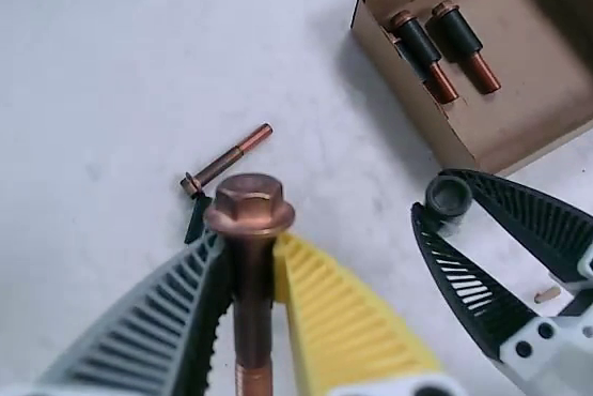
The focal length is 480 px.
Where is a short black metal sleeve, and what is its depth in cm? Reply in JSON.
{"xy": [453, 25], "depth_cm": 34.7}
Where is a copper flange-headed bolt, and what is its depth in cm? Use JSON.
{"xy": [249, 212], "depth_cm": 11.7}
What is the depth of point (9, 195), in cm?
33.9
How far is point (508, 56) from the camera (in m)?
0.357
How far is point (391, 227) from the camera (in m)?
0.327
